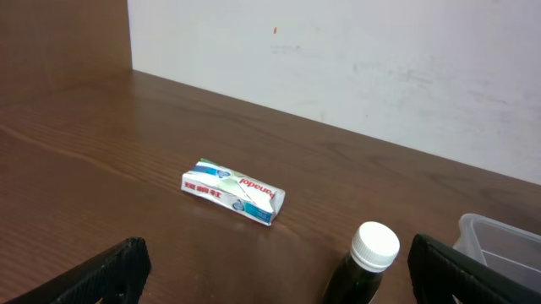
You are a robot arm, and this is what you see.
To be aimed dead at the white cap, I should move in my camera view down.
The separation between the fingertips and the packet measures 9.2in.
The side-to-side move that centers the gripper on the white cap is 2.5in to the right.
